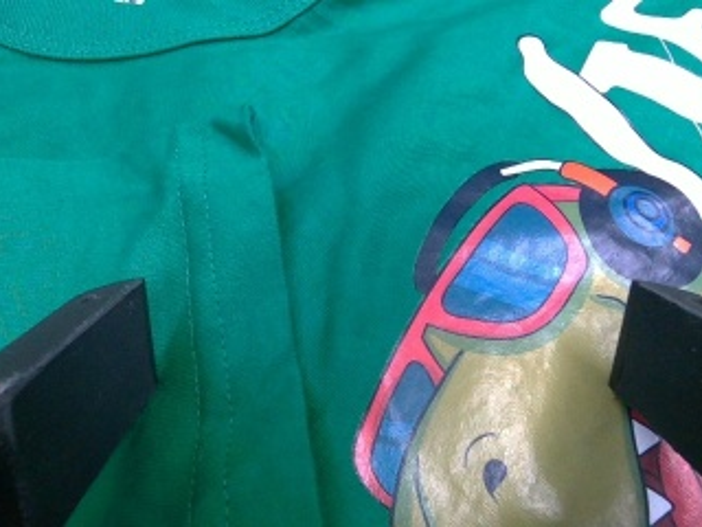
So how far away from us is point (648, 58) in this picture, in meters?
0.137
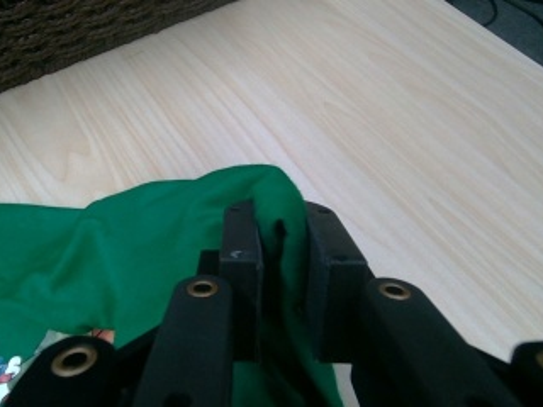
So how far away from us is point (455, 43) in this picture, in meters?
0.331
